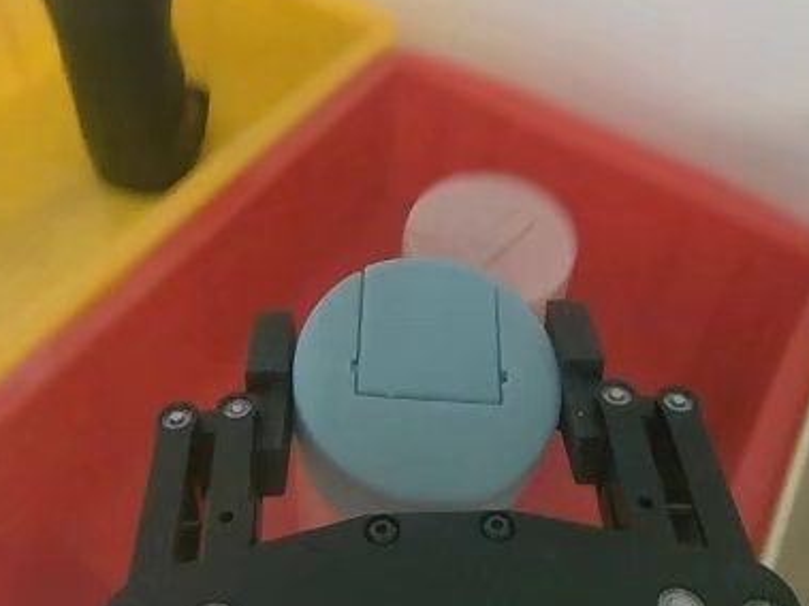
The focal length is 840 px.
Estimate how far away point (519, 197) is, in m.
0.246
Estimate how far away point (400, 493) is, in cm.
14.0
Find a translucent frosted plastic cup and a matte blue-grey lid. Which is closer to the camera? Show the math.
Translucent frosted plastic cup: at (492, 233), depth: about 23.6 cm
Matte blue-grey lid: at (415, 365), depth: about 15.3 cm
Depths: 15.3 < 23.6
Closer: matte blue-grey lid
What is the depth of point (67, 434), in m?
0.231
